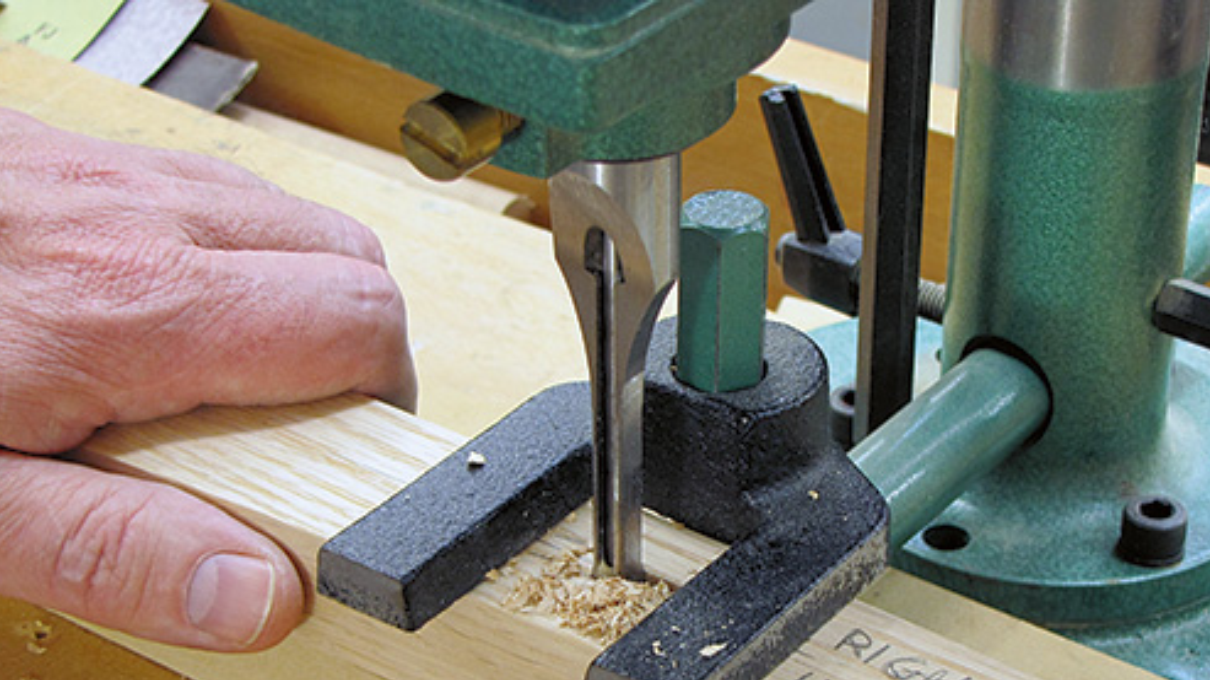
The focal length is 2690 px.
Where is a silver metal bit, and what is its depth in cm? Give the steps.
Pixel: (619, 322)
Opposite edges: (614, 573), (619, 165)
Apparent span = √((619 − 614)² + (573 − 165)²) = 408 px
True span ≈ 6.9 cm
Distance = focal length × true span ÷ apparent span = 2690 × 6.9 ÷ 408 = 45.5 cm
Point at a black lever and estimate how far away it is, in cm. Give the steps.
Pixel: (811, 209)
Opposite edges: (779, 87), (838, 310)
Apparent span = √((838 − 779)² + (310 − 87)²) = 231 px
True span ≈ 5.1 cm
Distance = focal length × true span ÷ apparent span = 2690 × 5.1 ÷ 231 = 59.4 cm
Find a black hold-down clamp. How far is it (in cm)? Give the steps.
Pixel: (695, 484)
Opposite edges: (317, 558), (887, 514)
Apparent span = √((887 − 317)² + (558 − 514)²) = 572 px
True span ≈ 10.5 cm
Distance = focal length × true span ÷ apparent span = 2690 × 10.5 ÷ 572 = 49.4 cm
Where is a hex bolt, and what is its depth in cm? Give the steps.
Pixel: (722, 290)
Opposite edges: (717, 391), (725, 192)
Apparent span = √((725 − 717)² + (391 − 192)²) = 199 px
True span ≈ 3.6 cm
Distance = focal length × true span ÷ apparent span = 2690 × 3.6 ÷ 199 = 48.7 cm
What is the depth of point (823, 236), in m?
0.59
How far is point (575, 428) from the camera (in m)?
0.52
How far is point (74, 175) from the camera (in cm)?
57.7
